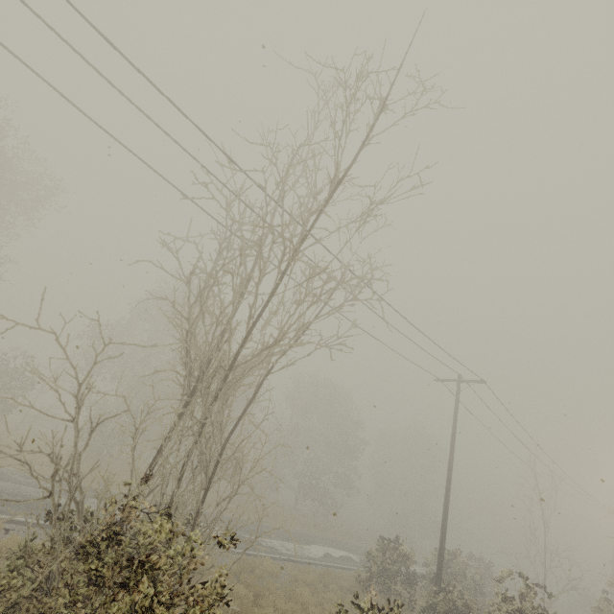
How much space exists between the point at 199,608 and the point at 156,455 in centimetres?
418

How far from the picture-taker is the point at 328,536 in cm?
2962

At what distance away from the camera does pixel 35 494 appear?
521 inches

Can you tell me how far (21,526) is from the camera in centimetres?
1066

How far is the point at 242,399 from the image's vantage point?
98.8 feet

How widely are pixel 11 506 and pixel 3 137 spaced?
20.9 m

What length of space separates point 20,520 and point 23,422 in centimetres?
1958

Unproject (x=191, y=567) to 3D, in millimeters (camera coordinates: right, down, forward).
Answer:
(-1454, 3276, 3861)

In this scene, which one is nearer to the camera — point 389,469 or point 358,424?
point 358,424

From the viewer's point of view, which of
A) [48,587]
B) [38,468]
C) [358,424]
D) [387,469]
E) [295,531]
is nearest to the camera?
[48,587]

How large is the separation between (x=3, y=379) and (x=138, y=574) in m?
26.0

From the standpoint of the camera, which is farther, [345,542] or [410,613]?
[345,542]

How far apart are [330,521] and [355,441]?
447 inches

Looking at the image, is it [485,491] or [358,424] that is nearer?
[358,424]

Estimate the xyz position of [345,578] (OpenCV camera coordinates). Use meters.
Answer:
(2.31, 16.17, 18.25)

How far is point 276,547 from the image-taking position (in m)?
18.7

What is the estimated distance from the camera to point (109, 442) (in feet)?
78.9

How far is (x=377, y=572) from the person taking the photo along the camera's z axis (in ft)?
53.5

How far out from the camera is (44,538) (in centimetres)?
1019

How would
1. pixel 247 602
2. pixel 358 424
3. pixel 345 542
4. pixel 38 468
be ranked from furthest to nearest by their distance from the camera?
pixel 358 424
pixel 345 542
pixel 38 468
pixel 247 602
